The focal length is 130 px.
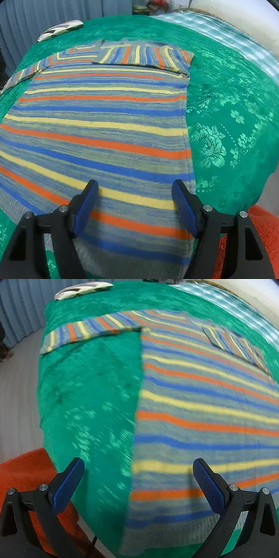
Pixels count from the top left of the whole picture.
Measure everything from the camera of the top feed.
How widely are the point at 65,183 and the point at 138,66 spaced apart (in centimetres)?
24.4

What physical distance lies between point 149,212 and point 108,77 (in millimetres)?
216

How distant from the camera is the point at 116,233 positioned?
8.8 centimetres

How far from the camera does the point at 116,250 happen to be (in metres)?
0.079

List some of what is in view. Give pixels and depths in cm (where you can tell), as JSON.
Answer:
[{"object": "green bedspread", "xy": [229, 107], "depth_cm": 17.5}, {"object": "striped sweater", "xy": [98, 133], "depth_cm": 14.4}, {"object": "white pillow", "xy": [60, 29]}]

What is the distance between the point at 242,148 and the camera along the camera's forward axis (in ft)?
0.434

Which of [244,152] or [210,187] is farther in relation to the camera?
[244,152]

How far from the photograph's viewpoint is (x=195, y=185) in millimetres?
108

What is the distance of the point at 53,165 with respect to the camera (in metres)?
0.121

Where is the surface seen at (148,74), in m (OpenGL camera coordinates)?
(0.017, 0.116, -0.217)

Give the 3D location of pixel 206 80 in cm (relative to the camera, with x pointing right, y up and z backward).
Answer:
(13.3, 11.7, -22.0)

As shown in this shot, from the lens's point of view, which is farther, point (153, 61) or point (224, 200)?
point (153, 61)

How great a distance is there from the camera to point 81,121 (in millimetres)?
155

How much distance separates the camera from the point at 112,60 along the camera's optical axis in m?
0.253

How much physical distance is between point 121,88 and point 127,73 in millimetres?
49

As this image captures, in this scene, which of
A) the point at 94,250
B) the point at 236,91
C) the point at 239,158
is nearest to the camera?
the point at 94,250

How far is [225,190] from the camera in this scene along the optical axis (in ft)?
0.347

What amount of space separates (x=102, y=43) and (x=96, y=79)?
0.776 ft
